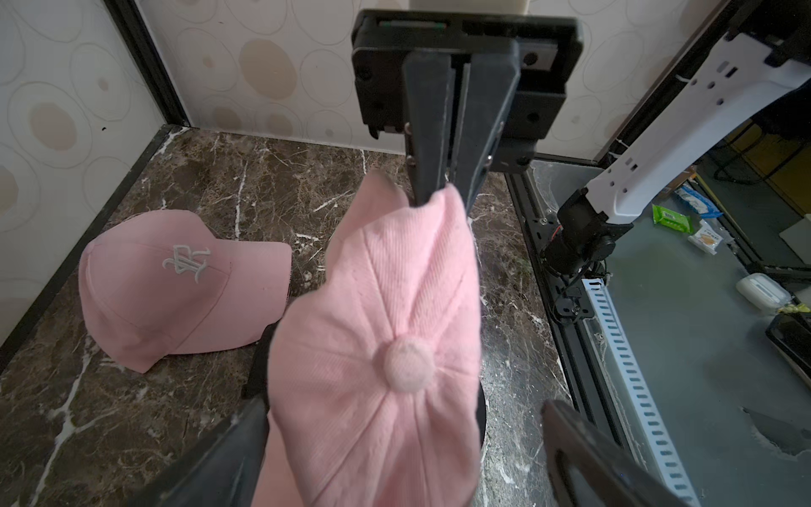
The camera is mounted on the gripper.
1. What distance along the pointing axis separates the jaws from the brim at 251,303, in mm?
approx. 241 millimeters
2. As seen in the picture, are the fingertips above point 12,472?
yes
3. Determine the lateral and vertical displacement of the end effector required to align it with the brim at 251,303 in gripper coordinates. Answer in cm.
left: 19.7 centimeters and down: 13.6 centimeters
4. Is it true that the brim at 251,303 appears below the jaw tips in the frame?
no
